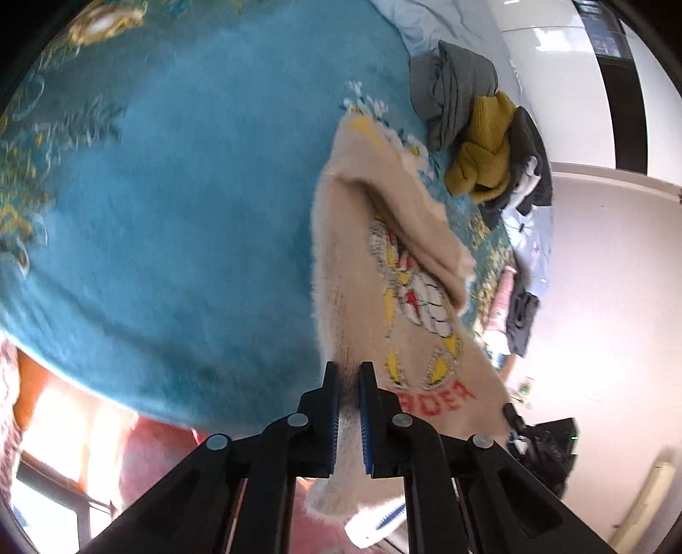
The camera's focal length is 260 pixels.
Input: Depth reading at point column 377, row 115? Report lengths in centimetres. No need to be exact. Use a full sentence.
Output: Point column 377, row 115 lies at roughly 34 centimeters from the camera.
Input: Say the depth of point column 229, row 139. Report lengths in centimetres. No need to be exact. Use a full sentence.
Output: Measured from the camera, point column 229, row 139 is 23 centimeters away.
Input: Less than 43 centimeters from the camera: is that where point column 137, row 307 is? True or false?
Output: True
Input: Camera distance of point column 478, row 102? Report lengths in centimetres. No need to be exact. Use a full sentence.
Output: In camera coordinates, point column 478, row 102 has a depth of 35 centimeters.
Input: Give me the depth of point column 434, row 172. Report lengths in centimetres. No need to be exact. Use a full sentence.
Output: Point column 434, row 172 is at a depth of 45 centimeters.
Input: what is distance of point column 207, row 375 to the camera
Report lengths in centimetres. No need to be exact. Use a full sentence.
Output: Point column 207, row 375 sits 27 centimeters from the camera.
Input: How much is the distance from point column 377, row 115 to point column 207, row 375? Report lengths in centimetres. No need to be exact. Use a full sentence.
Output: distance from point column 377, row 115 to point column 207, row 375 is roughly 44 centimeters
